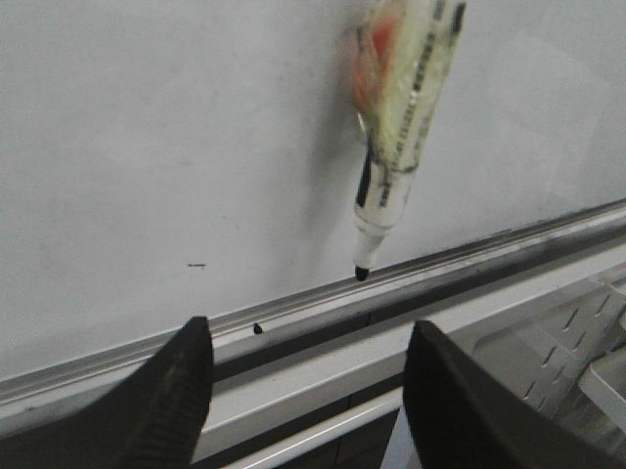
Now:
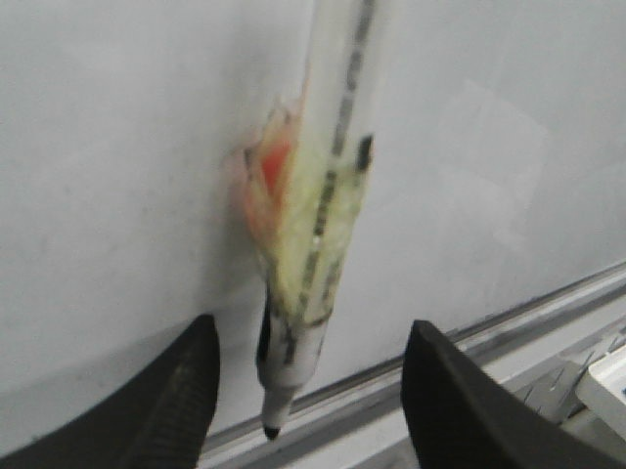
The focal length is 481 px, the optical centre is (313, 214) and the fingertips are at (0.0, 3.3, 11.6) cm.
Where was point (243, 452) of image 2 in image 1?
[329, 310]
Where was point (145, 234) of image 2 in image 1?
[279, 98]
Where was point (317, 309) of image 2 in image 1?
[409, 157]
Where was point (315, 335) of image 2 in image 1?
[405, 181]
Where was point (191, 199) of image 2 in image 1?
[312, 73]
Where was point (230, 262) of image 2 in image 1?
[336, 132]
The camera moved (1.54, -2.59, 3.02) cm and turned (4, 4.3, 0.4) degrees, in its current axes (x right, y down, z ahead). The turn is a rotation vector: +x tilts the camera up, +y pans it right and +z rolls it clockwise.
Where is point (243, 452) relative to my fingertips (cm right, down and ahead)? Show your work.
In image 1: (329, 310)
Lens distortion: small
With the camera's turn undone = (329, 310) rotated by (-4, -4.3, -0.4) degrees = (294, 346)
Disparity in y = 346 - 452 = -106 px
Pixels from centre = 346 - 214 = 132 px
Depth = (focal length * move down - pixels from centre * move ahead) / disparity = (481 * (-2.59) - 132 * 3.02) / (-106) = (-1245.79 - 398.64) / (-106) = -1644.43 / (-106) = 15.5 cm
Right of the camera = (x - centre x) * depth / focal length = (243 - 313) * 15.5 / 481 = -2.3 cm
Down from the camera = (y - centre y) * depth / focal length = (452 - 214) * 15.5 / 481 = 7.7 cm
From the fingertips = (right, down, depth) - fingertips = (-2.3, 7.7, 15.5) - (0.0, 3.3, 11.6) = (-2.3, 4.4, 3.9) cm
If I closed now, would that point be between the fingertips? no
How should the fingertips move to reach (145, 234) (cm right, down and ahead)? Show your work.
In image 1: (279, 98)
Lens distortion: small
With the camera's turn undone = (279, 98) rotated by (-4, -4.3, -0.4) degrees = (243, 133)
Disparity in y = 133 - 234 = -101 px
Pixels from centre = 133 - 214 = -81 px
Depth = (focal length * move down - pixels from centre * move ahead) / disparity = (481 * (-2.59) - (-81) * 3.02) / (-101) = (-1245.79 - (-244.62)) / (-101) = -1001.17 / (-101) = 9.9 cm
Right of the camera = (x - centre x) * depth / focal length = (145 - 313) * 9.9 / 481 = -3.5 cm
Down from the camera = (y - centre y) * depth / focal length = (234 - 214) * 9.9 / 481 = 0.4 cm
From the fingertips = (right, down, depth) - fingertips = (-3.5, 0.4, 9.9) - (0.0, 3.3, 11.6) = (-3.5, -2.9, -1.7) cm
If I closed now, would that point be between the fingertips? no
